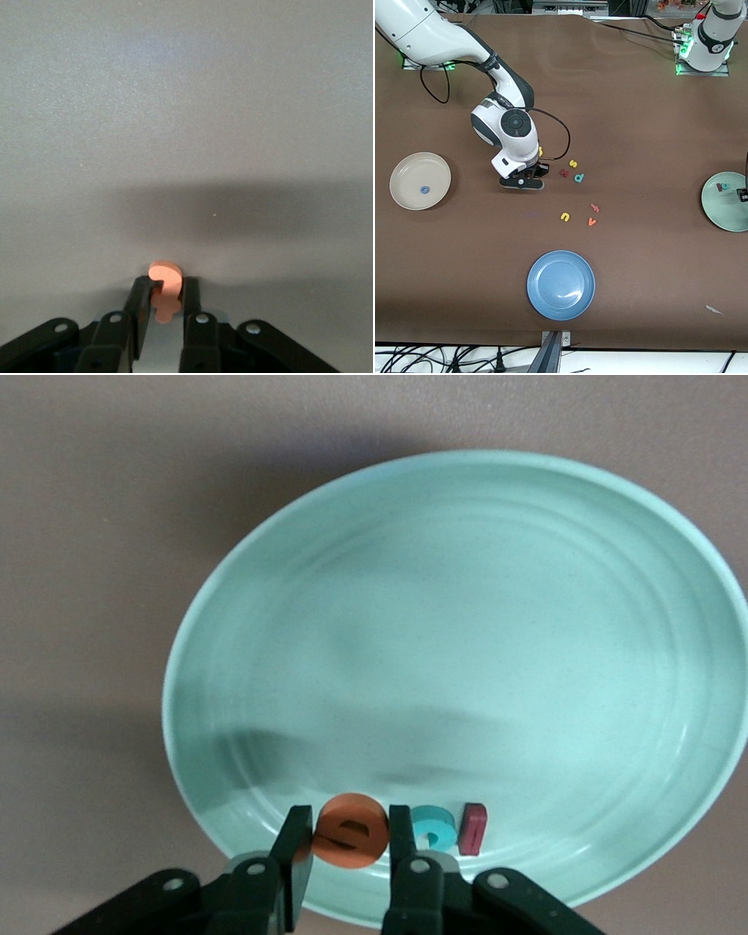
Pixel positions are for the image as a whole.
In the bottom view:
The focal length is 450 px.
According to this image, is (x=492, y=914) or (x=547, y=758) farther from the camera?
(x=547, y=758)

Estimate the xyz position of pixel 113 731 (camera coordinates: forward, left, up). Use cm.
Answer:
(18.3, 10.7, -2.9)

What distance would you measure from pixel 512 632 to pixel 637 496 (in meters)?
0.056

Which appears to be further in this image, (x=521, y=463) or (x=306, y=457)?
(x=306, y=457)

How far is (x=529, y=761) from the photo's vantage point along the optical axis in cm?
18.4

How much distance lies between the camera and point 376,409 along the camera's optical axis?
0.130 m

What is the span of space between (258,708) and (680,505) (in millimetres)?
159

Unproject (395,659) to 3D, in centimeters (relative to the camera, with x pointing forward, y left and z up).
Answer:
(16.3, -0.6, 0.0)

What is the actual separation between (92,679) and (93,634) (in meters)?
0.020

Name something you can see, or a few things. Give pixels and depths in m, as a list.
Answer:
- green plate [466,608]: 0.154 m

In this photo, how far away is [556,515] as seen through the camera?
0.134 metres

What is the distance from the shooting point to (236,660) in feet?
0.512

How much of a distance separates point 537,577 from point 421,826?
113 mm

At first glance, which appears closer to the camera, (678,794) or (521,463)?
(521,463)

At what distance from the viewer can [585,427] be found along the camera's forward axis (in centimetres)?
13.3

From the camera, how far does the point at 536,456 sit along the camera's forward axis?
115 millimetres

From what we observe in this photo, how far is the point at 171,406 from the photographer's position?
130mm

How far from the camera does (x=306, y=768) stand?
18.5 cm
